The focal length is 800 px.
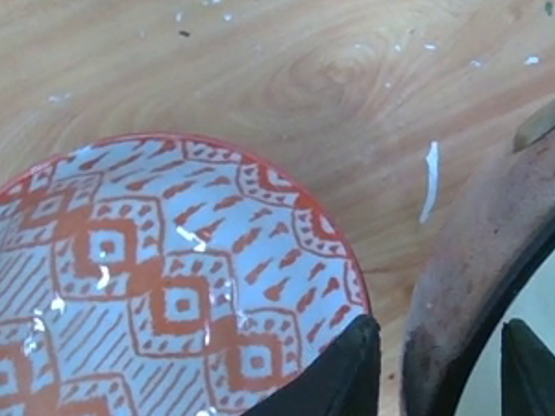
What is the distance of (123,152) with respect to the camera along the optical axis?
223 millimetres

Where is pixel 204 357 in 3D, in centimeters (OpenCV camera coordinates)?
(-2.3, 4.9, 27.0)

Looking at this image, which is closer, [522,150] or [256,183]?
[522,150]

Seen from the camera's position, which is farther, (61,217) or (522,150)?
(61,217)

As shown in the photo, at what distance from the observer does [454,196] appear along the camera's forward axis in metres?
0.33

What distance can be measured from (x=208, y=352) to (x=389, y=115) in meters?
0.12

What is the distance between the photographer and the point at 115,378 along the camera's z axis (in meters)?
0.26

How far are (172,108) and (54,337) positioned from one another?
100 mm

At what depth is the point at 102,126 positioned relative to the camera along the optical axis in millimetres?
310

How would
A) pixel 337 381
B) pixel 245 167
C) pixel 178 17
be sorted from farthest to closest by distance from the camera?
pixel 178 17 > pixel 245 167 > pixel 337 381

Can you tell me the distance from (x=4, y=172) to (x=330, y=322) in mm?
133

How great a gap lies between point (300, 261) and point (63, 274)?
7.0 cm

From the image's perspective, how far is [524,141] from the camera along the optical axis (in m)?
0.12

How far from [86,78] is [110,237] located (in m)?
0.08

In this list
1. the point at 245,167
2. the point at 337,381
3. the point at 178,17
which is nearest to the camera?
the point at 337,381

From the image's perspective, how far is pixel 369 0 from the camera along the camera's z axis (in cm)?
32.7

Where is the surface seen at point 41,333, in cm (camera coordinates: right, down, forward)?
(-6.8, 3.8, 25.4)

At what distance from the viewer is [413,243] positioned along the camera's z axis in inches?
12.76

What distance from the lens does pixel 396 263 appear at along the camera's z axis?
323 millimetres

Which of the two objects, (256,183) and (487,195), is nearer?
(487,195)

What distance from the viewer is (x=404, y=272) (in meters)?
0.32

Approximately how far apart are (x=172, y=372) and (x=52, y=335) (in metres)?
0.04

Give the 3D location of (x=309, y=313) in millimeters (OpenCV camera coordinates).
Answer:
(11, 34, 257)
